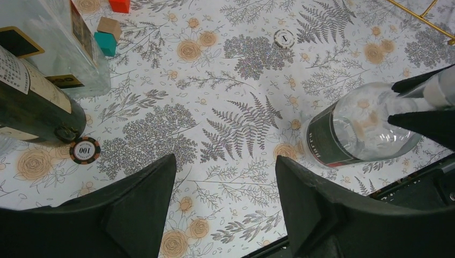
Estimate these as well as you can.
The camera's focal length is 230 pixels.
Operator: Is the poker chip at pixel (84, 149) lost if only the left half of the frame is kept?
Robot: no
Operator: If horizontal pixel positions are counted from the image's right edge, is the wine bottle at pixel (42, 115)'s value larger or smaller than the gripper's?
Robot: larger
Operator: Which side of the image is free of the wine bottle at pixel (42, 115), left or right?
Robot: right
